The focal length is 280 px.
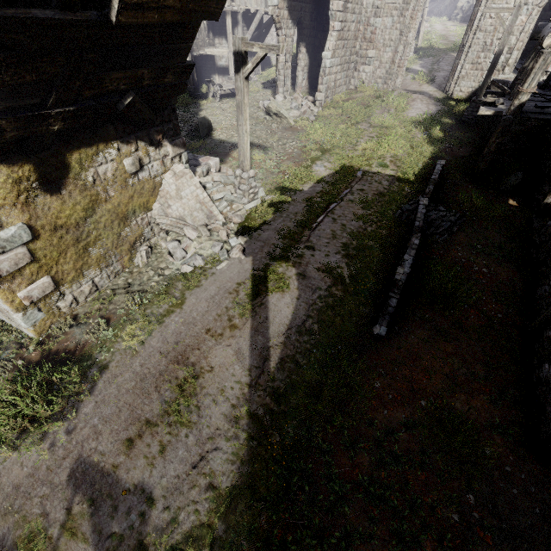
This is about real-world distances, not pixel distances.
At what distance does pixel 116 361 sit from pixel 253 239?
192 inches

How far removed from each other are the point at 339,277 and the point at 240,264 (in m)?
2.81

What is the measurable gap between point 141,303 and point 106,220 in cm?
228

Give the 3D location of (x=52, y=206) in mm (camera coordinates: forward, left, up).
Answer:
(5805, 4689, 1460)

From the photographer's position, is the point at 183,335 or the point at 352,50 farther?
the point at 352,50

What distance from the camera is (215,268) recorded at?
25.7 feet

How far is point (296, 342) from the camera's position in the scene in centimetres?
614

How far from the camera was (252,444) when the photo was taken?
4.83 m

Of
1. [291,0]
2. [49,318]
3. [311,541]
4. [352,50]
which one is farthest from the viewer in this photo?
[352,50]

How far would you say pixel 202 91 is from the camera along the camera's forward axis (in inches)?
974

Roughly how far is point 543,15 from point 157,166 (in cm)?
2758

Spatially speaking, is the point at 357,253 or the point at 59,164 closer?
the point at 59,164

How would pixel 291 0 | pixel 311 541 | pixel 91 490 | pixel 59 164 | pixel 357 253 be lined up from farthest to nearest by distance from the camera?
pixel 291 0
pixel 357 253
pixel 59 164
pixel 91 490
pixel 311 541

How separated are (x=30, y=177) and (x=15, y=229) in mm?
1033

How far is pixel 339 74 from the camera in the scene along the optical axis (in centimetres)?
1859

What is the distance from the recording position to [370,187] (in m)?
11.0

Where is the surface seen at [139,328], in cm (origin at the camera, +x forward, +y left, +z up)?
(653, 323, -125)

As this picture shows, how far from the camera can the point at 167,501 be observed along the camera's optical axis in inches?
167

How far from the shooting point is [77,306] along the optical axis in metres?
7.04

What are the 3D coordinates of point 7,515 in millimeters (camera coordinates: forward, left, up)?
(4141, 4031, -3604)

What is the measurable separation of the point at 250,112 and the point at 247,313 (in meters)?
16.6

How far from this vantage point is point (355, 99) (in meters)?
18.9
